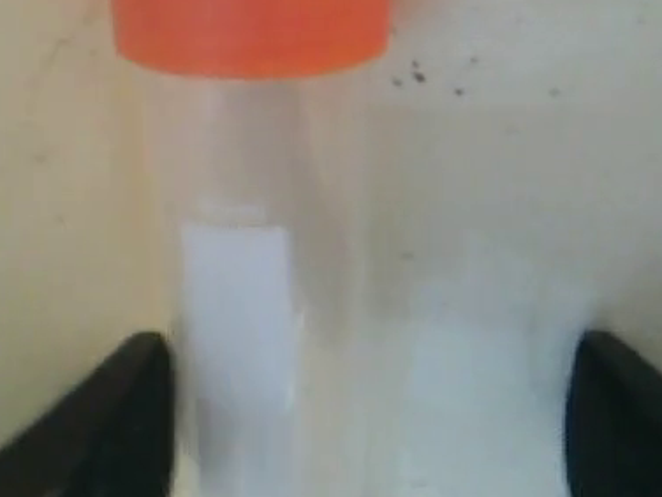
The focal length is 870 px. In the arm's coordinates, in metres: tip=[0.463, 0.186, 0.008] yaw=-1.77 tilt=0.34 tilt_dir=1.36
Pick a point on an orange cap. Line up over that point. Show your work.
Orange cap: pixel (254, 2)
Spot straight below the gripper: (404, 354)
Error right in the image: about -0.008 m
Error up in the image: about 0.056 m
Image right, in the arm's axes = (cos(yaw), sin(yaw)) = (cos(-1.77), sin(-1.77)) = (-0.198, -0.980)
Image up, in the arm's axes = (-sin(yaw), cos(yaw)) = (0.980, -0.198)
Move = error right * image right + error up * image up = -0.008 * (-0.198, -0.980) + 0.056 * (0.980, -0.198) = (0.056, -0.003) m
Target = tip + move = (0.463, 0.186) + (0.056, -0.003) = (0.519, 0.183) m
Length of the move = sqrt(0.056^2 + (-0.003)^2) = 0.056 m
Already lined up (within 0.02 m)? 0.056 >= 0.02, so no
